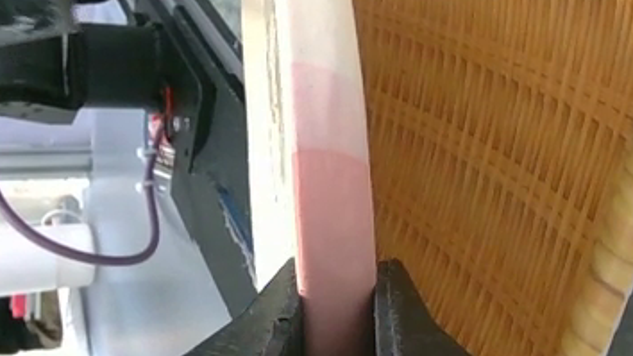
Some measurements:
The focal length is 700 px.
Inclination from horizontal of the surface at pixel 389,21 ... 11°
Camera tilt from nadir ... 63°
